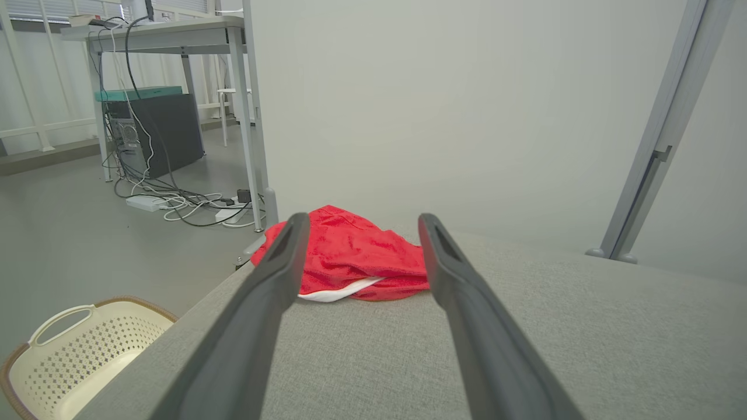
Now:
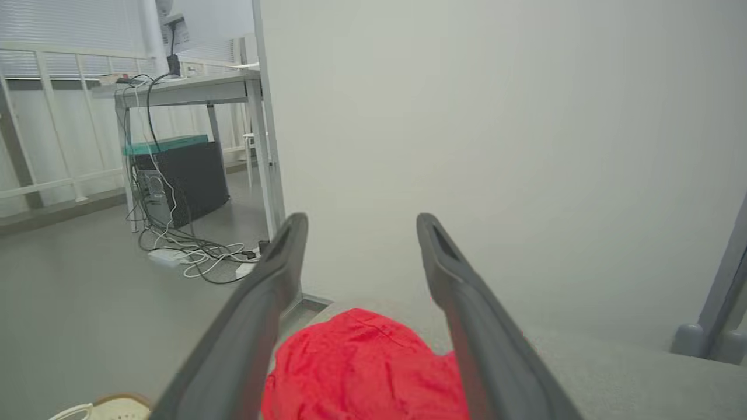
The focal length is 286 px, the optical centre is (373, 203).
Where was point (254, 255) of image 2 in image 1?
[233, 203]
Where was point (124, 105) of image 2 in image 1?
[97, 49]
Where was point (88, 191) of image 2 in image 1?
[54, 141]
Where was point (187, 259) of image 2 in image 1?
[166, 204]
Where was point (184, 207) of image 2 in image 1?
[162, 156]
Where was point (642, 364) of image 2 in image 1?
[535, 250]
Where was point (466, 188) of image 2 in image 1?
[426, 134]
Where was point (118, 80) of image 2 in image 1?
[90, 22]
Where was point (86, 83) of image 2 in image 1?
[50, 25]
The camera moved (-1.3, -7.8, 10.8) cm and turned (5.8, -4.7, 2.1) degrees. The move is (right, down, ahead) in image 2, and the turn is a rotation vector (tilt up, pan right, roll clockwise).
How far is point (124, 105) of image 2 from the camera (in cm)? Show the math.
Match in image 1: (97, 49)
Lens distortion: too large to triangulate
Depth ≈ 145.0 cm
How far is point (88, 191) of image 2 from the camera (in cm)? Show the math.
Match in image 1: (54, 141)
Lens distortion: too large to triangulate
Depth ≈ 218.3 cm
